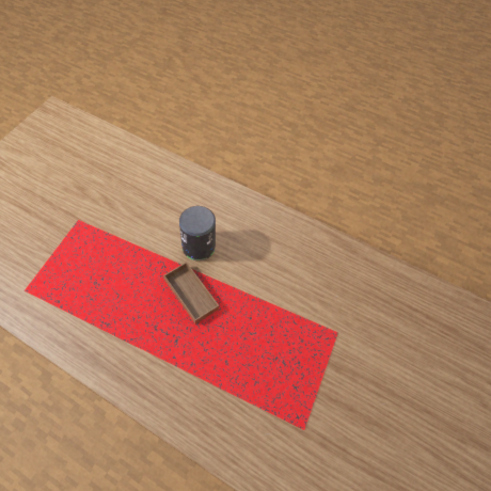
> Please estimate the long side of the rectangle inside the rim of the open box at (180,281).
~12 cm
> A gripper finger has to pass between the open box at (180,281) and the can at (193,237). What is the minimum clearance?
~2 cm
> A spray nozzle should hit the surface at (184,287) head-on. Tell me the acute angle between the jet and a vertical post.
~0°
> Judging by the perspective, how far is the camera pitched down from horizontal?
~59°
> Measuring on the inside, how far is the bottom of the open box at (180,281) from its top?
~2 cm
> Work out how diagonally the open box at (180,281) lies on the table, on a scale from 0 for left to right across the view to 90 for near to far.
~53°
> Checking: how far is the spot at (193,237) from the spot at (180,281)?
~11 cm
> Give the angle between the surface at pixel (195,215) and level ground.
~0°
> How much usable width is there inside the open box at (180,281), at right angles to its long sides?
~5 cm
